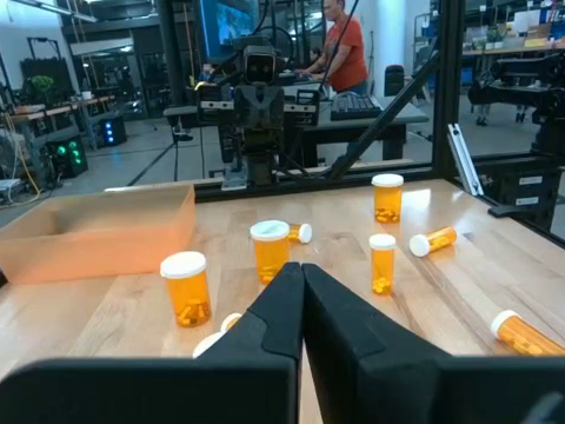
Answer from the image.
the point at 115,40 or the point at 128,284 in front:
point at 128,284
